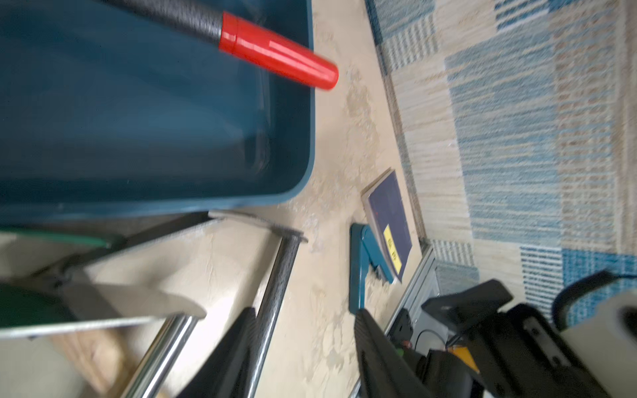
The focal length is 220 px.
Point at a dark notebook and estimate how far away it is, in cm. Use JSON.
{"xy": [381, 199], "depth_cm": 43.6}
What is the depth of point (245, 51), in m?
0.179
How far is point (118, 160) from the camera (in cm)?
18.3
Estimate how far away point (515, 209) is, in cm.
47.2
